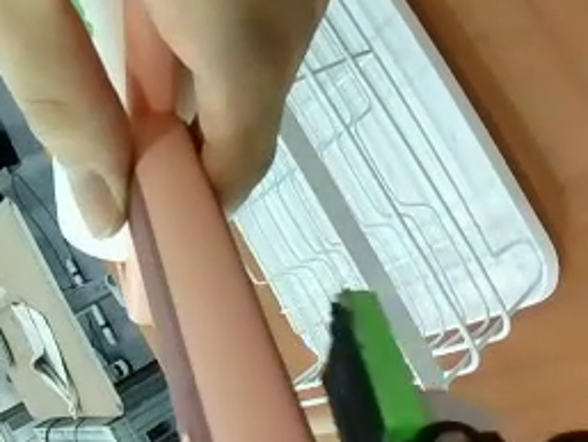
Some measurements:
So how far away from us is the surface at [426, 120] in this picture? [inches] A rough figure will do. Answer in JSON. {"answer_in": 21}
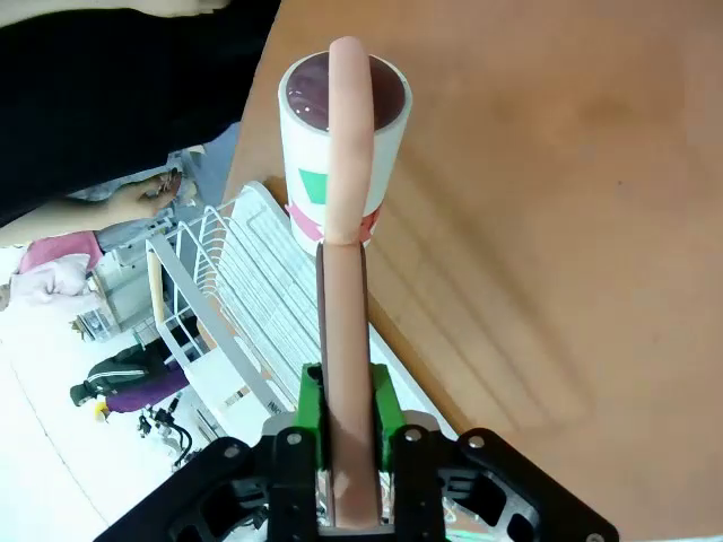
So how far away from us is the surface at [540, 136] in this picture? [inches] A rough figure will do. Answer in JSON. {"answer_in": 8}
